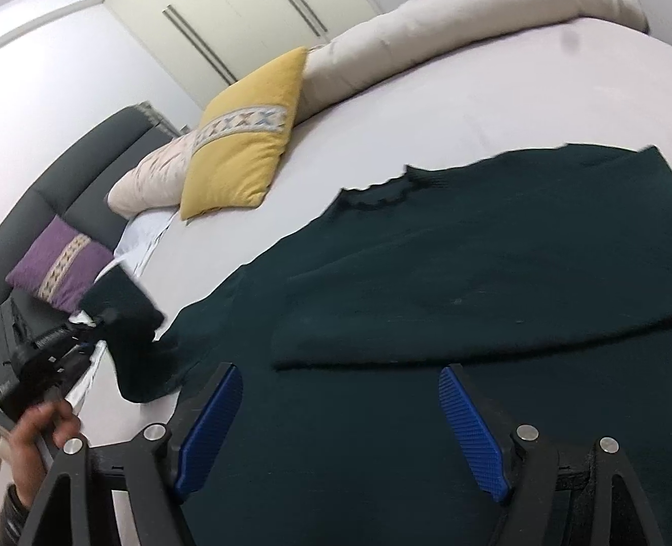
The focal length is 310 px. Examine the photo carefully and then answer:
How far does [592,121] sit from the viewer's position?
9.48 inches

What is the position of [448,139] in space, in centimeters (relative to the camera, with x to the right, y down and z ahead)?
(15.0, -18.2, 38.0)

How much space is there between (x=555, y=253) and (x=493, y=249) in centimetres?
5.1

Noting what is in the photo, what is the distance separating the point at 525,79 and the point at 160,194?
125.1 cm

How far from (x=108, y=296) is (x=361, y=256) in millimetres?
290

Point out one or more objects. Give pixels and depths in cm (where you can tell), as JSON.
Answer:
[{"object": "sleeve", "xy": [141, 356]}, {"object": "dark green knitted sweater", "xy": [451, 275], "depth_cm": 23.3}, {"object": "purple cushion", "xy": [62, 265]}, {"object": "long beige bolster", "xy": [451, 26]}, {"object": "white bed", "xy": [502, 87], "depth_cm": 38.1}, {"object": "dark sofa", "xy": [44, 179]}]

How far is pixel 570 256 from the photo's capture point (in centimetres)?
17.6

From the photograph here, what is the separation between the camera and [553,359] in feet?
0.50

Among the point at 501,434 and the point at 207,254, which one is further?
the point at 207,254

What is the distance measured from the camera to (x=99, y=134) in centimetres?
145.5

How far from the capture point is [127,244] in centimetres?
125.0

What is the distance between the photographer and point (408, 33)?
1.872 ft

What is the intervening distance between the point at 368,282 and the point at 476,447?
0.676ft

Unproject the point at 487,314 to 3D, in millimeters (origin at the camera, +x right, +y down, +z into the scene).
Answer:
(104, 27, 197)

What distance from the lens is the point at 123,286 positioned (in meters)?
0.32

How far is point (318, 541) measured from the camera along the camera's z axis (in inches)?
6.34

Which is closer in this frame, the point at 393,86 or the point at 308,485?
the point at 308,485

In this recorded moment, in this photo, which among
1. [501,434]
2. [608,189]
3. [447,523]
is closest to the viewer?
[501,434]
